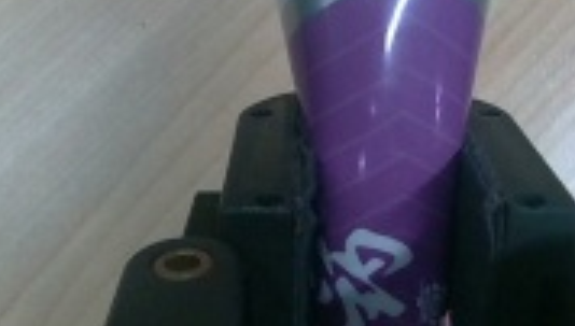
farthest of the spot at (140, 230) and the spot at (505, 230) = The spot at (140, 230)
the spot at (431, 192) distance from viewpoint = 88 mm
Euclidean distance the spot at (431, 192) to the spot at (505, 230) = 14 mm
